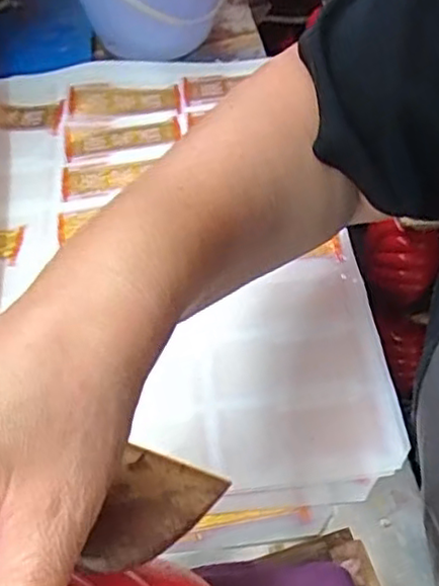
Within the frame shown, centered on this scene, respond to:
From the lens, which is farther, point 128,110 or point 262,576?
point 128,110

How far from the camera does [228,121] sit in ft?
1.00

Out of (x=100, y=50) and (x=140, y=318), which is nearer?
(x=140, y=318)

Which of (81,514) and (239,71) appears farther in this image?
(239,71)

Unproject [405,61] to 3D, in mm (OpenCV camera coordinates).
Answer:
(74, -92, 274)

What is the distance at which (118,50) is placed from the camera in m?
0.63

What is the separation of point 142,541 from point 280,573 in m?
0.10

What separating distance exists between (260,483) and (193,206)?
0.594ft

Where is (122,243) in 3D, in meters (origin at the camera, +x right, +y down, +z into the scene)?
(-0.033, -0.017, 0.233)

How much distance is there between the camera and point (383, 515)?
354mm

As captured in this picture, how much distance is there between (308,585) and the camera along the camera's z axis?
0.938 ft

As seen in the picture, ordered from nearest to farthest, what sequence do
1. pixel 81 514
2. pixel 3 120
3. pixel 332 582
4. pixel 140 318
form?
pixel 81 514
pixel 140 318
pixel 332 582
pixel 3 120

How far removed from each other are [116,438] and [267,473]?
19.3cm

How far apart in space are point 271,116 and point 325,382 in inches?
6.63

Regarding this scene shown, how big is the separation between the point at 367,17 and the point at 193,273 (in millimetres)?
142

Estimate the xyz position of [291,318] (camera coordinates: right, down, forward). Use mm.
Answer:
(47, 17, 435)

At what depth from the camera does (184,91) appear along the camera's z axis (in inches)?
23.61

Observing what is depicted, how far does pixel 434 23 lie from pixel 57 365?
18.4 cm

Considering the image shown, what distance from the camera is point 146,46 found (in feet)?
2.07

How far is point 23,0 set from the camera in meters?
0.73

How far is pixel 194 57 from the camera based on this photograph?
643 mm

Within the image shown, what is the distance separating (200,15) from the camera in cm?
60.7

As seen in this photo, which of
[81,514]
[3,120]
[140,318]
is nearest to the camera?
[81,514]
